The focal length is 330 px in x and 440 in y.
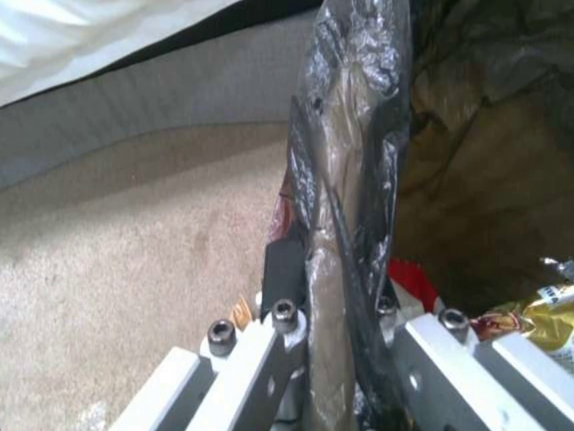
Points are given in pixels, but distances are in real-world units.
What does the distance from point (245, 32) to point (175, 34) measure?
0.114 m

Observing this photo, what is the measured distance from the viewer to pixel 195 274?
58.8 cm

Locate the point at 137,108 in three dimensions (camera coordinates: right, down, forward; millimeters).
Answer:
(-309, -165, 669)

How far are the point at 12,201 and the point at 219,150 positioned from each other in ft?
1.486

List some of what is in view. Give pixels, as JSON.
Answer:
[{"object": "dark bag liner", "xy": [348, 178]}]

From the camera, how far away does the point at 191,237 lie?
0.617 metres

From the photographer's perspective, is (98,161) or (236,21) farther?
(98,161)

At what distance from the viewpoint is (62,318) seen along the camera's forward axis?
1.922ft

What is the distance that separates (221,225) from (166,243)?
0.349ft

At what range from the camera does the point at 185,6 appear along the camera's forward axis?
438 mm

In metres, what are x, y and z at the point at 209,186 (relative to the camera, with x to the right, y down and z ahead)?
(-0.157, -0.044, 0.658)

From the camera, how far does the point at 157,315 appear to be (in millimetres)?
567

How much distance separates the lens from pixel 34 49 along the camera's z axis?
43.4 cm

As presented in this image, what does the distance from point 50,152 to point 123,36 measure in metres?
0.382

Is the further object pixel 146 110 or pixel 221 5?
pixel 146 110

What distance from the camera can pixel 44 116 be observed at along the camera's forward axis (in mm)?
630

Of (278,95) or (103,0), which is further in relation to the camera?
(278,95)

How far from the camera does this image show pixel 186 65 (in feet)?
1.969
